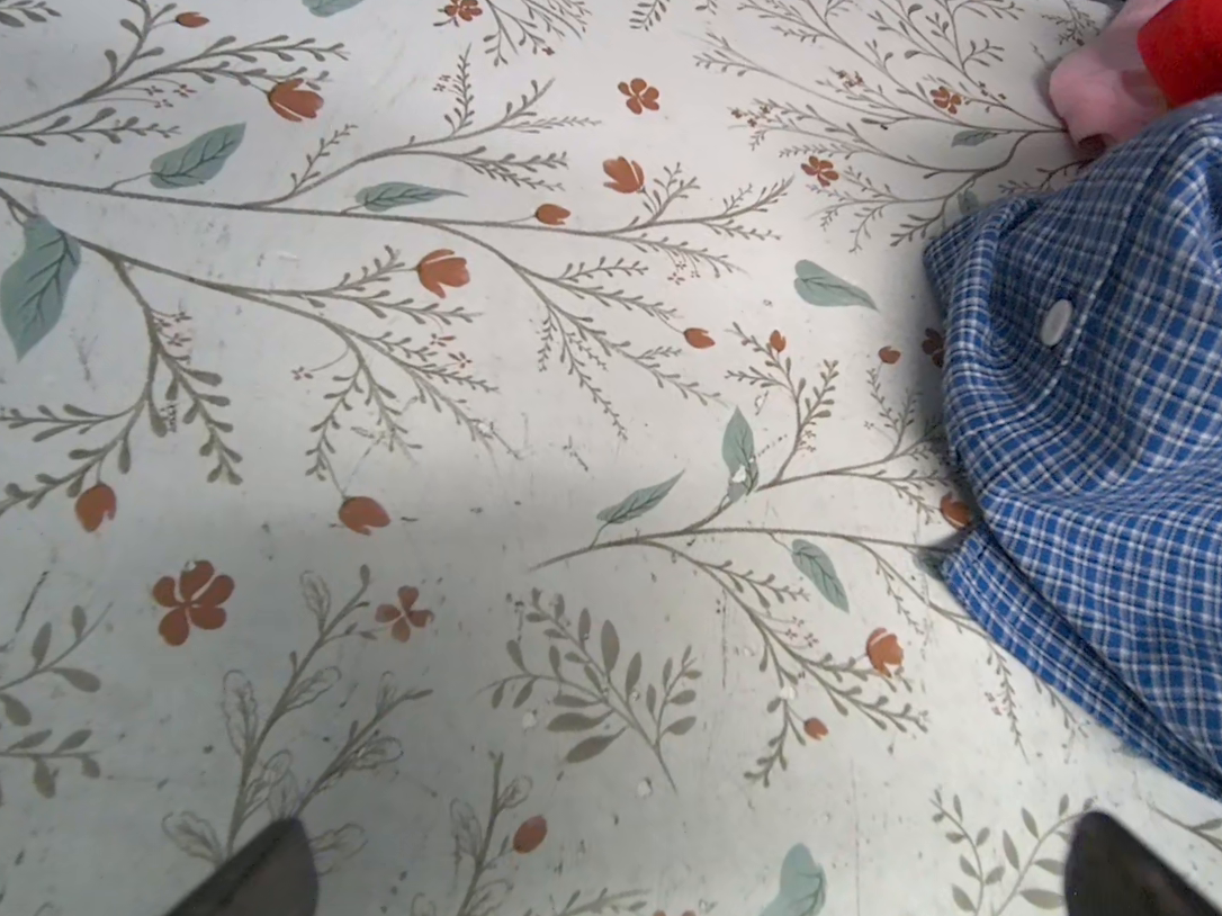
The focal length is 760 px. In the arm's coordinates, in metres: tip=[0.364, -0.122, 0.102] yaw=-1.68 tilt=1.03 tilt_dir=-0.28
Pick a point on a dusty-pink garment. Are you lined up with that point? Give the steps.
Dusty-pink garment: at (1104, 96)
Where the gripper would land if lowered vertically: (574, 887)
Error right in the image ~ 0.215 m
Error up in the image ~ 0.288 m
Image right, in the arm's axes = (cos(yaw), sin(yaw)) = (cos(-1.68), sin(-1.68)) = (-0.109, -0.994)
Image up, in the arm's axes = (-sin(yaw), cos(yaw)) = (0.994, -0.109)
Move = error right * image right + error up * image up = 0.215 * (-0.109, -0.994) + 0.288 * (0.994, -0.109) = (0.263, -0.245) m
Goal = tip + move = (0.364, -0.122) + (0.263, -0.245) = (0.627, -0.367) m
Length of the move = sqrt(0.263**2 + (-0.245)**2) = 0.359 m
Lined up (within 0.02 m)? 0.359 >= 0.02, so no
